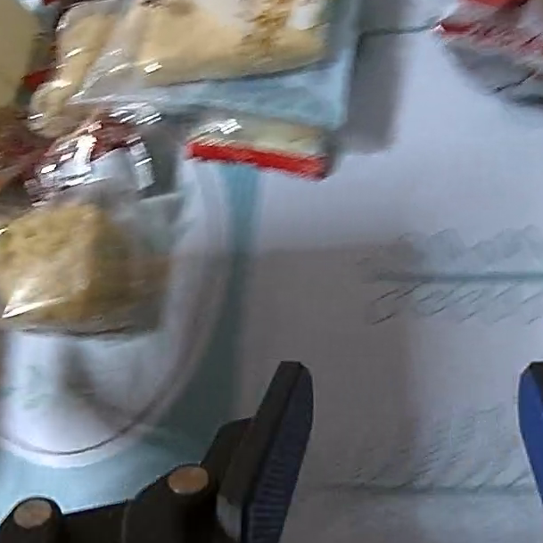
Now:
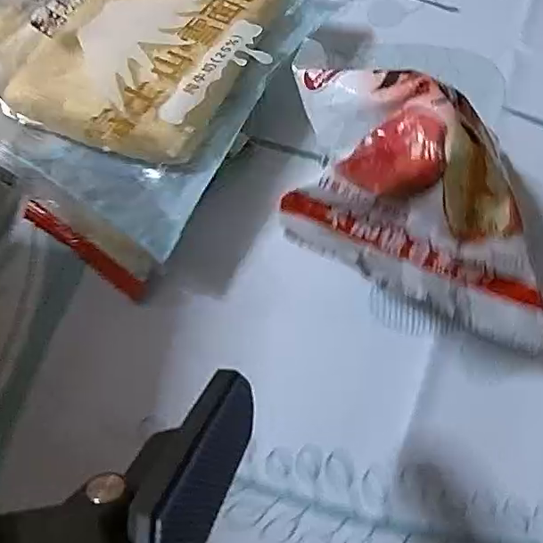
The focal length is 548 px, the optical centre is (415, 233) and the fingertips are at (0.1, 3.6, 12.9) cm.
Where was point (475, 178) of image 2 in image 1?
out of view
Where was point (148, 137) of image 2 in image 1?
[288, 45]
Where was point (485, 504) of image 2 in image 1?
out of view
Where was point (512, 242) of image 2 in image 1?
out of view
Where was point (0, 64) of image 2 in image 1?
[121, 48]
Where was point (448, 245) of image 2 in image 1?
out of view
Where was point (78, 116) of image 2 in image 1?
[221, 51]
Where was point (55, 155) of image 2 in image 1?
[205, 94]
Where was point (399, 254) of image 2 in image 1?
[526, 48]
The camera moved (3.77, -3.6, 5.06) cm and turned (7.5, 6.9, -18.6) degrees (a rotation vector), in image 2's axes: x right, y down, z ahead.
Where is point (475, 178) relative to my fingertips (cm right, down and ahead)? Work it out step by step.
Match in image 1: out of view, so can't triangulate
Depth by eye ≈ 16.0 cm
Right of the camera = (x - centre x) × depth / focal length = (475 - 415) × 16.0 / 548 = 1.8 cm
Down from the camera = (y - centre y) × depth / focal length = (178 - 233) × 16.0 / 548 = -1.6 cm
Offset = (right, down, depth) - fingertips = (1.8, -1.6, 16.0) - (0.1, 3.6, 12.9) = (1.7, -5.2, 3.1) cm
Between the fingers? no
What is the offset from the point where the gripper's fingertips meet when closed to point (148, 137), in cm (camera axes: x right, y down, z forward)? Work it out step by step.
Match in image 1: (288, 45)
Lens distortion: too large to triangulate
Depth by eye ≈ 17.5 cm
Right of the camera ≈ -9.4 cm
Down from the camera ≈ -3.4 cm
Offset = (right, down, depth) - fingertips = (-9.4, -3.4, 17.5) - (0.1, 3.6, 12.9) = (-9.5, -7.0, 4.6) cm
Between the fingers? no
